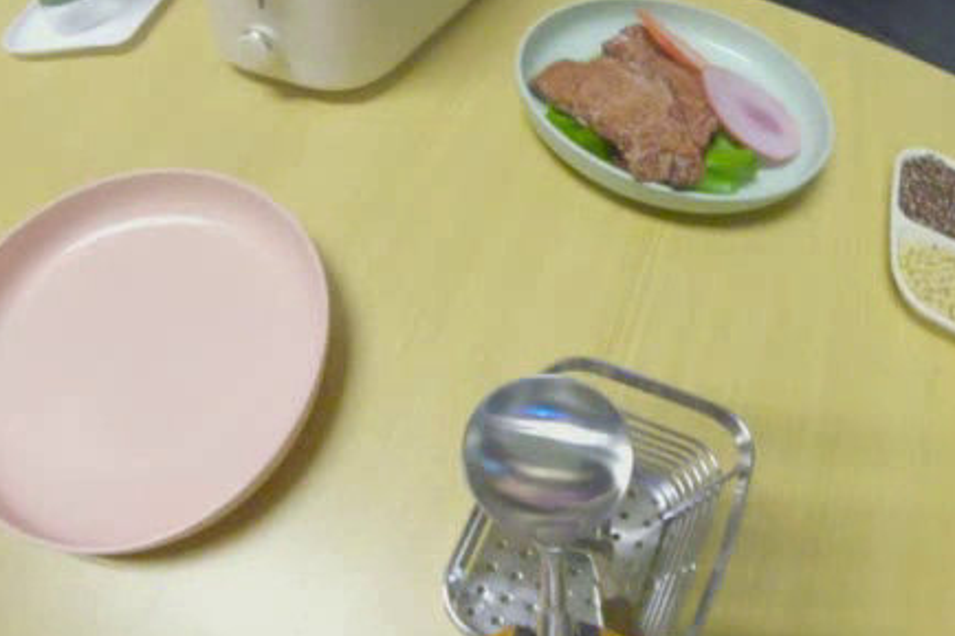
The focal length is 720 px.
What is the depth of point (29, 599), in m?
0.247
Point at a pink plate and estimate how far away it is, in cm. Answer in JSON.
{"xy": [139, 318], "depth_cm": 31.4}
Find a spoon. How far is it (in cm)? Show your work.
Position in the image: (549, 439)
Edges: (508, 533), (630, 478)
Span in the image = √((630 − 508)² + (533 − 478)²) = 134 px
True span ≈ 3.1 cm
Distance from the camera = focal length × true span / span in the image = 720 × 3.1 / 134 = 16.7 cm
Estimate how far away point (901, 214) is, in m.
0.406
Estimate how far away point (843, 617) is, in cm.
30.2
